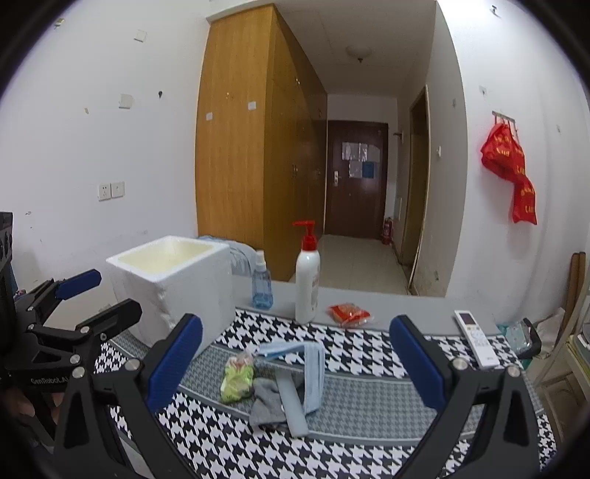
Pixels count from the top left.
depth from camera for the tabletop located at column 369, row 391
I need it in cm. about 27.0 centimeters
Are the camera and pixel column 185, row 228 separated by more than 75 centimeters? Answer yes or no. yes
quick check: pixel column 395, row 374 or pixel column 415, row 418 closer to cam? pixel column 415, row 418
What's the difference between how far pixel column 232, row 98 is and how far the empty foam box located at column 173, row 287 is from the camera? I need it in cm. about 102.7 centimeters
